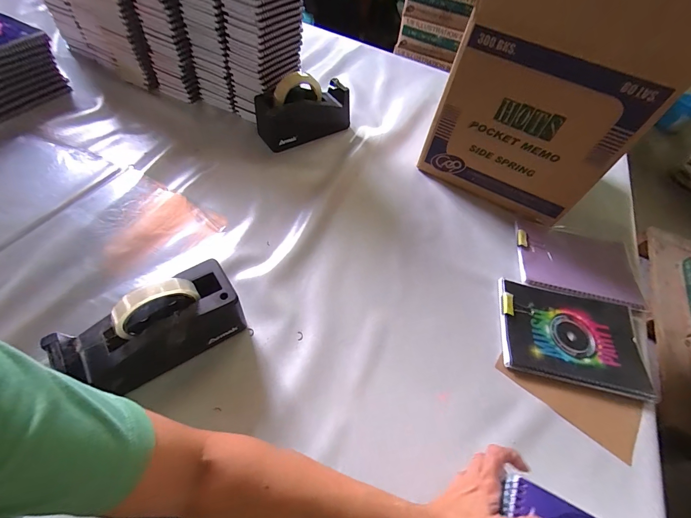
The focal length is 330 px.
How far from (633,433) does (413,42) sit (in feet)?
5.178

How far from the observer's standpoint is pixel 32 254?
0.485 meters

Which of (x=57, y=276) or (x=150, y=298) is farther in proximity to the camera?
(x=57, y=276)

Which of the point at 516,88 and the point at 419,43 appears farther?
the point at 419,43

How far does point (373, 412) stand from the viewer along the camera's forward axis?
43.1 cm

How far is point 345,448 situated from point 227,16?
73.1 centimetres

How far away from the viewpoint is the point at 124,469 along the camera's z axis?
0.209 metres

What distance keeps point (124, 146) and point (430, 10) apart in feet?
4.314

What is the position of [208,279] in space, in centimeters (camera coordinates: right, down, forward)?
(-17.6, 2.6, 41.9)

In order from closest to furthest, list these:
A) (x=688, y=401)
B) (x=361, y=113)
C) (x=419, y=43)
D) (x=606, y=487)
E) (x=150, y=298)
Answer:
(x=150, y=298) → (x=606, y=487) → (x=361, y=113) → (x=688, y=401) → (x=419, y=43)

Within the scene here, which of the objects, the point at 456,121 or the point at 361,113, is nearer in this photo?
the point at 456,121

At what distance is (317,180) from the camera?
65.1 cm

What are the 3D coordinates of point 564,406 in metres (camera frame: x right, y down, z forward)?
(0.308, 0.207, 0.460)

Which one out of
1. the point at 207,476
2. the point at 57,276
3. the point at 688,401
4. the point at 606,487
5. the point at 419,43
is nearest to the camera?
the point at 207,476

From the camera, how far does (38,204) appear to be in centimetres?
54.5

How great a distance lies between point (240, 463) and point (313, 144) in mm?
616

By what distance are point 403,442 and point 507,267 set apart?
1.129 feet

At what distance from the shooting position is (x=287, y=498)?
26.6 cm

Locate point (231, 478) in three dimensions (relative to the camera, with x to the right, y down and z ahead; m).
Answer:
(-0.092, 0.176, 0.262)

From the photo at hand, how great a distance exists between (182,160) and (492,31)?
1.906ft

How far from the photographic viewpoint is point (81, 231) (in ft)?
1.692

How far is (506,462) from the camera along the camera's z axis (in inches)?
13.24

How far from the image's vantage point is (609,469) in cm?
42.0
